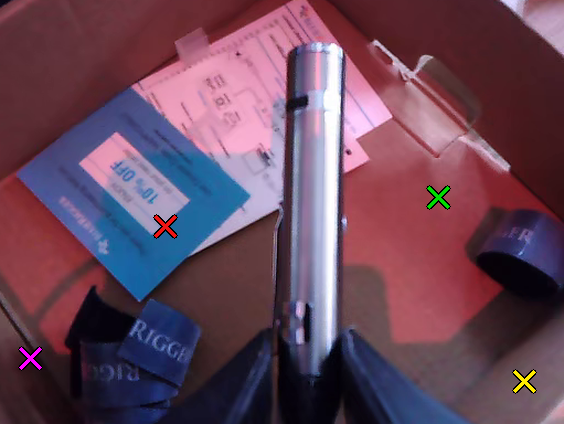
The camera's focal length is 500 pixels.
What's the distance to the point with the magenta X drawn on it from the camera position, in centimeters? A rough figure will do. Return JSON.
{"answer_cm": 19}
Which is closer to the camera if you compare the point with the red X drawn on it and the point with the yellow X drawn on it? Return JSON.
{"answer": "point with the yellow X drawn on it"}
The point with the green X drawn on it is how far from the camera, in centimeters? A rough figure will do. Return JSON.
{"answer_cm": 21}
